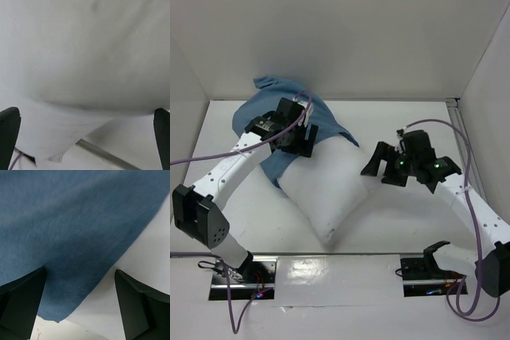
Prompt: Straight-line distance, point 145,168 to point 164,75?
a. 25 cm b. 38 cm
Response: a. 25 cm

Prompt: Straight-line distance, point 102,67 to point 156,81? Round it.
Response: 4 cm

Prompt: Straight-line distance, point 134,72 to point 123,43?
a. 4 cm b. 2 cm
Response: b. 2 cm

